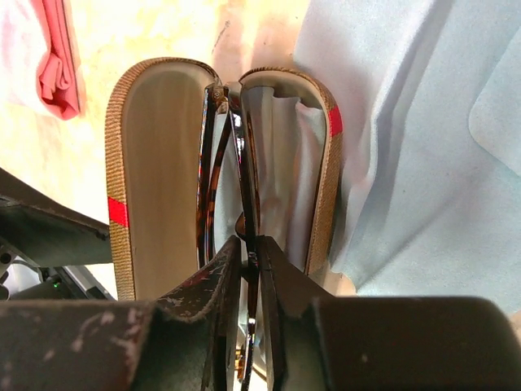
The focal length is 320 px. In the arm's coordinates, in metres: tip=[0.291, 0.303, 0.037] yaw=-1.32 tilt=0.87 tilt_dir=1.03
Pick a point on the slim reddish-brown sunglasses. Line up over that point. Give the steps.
Slim reddish-brown sunglasses: at (244, 163)
Spot straight below the gripper: (266, 234)
Error right in the picture ≈ 0.008 m, ignoring height (the point only appears left of the landing spot because of the viewpoint)
Error up in the picture ≈ 0.040 m
Picture right, in the arm's axes = (cos(yaw), sin(yaw)) = (cos(-1.32), sin(-1.32)) = (0.248, -0.969)
Picture up, in the arm's axes = (-sin(yaw), cos(yaw)) = (0.969, 0.248)
Move = error right × picture right + error up × picture up = 0.008 × (0.248, -0.969) + 0.040 × (0.969, 0.248) = (0.041, 0.002) m
Goal = tip + move = (0.291, 0.303) + (0.041, 0.002) = (0.332, 0.305) m
Length of the move = √(0.041² + 0.002²) = 0.041 m
Lined up to begin with (within 0.02 m)? 0.041 ≥ 0.02, so no
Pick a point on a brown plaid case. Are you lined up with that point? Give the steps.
Brown plaid case: at (155, 179)
Spot straight below the gripper: (266, 234)
Error right in the picture ≈ -0.016 m
Error up in the picture ≈ 0.034 m
Picture right, in the arm's axes = (cos(yaw), sin(yaw)) = (cos(-1.32), sin(-1.32)) = (0.248, -0.969)
Picture up, in the arm's axes = (-sin(yaw), cos(yaw)) = (0.969, 0.248)
Move = error right × picture right + error up × picture up = -0.016 × (0.248, -0.969) + 0.034 × (0.969, 0.248) = (0.029, 0.024) m
Goal = tip + move = (0.291, 0.303) + (0.029, 0.024) = (0.320, 0.327) m
Length of the move = √(0.029² + 0.024²) = 0.038 m
Lined up (within 0.02 m)? 0.038 ≥ 0.02, so no
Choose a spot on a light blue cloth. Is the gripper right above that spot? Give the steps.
Light blue cloth: at (407, 122)
Spot straight below the gripper: (266, 234)
Error right in the picture ≈ 0.055 m
Error up in the picture ≈ 0.057 m
Picture right, in the arm's axes = (cos(yaw), sin(yaw)) = (cos(-1.32), sin(-1.32)) = (0.248, -0.969)
Picture up, in the arm's axes = (-sin(yaw), cos(yaw)) = (0.969, 0.248)
Move = error right × picture right + error up × picture up = 0.055 × (0.248, -0.969) + 0.057 × (0.969, 0.248) = (0.069, -0.039) m
Goal = tip + move = (0.291, 0.303) + (0.069, -0.039) = (0.360, 0.264) m
Length of the move = √(0.069² + (-0.039)²) = 0.079 m
Lined up (within 0.02 m)? 0.079 ≥ 0.02, so no
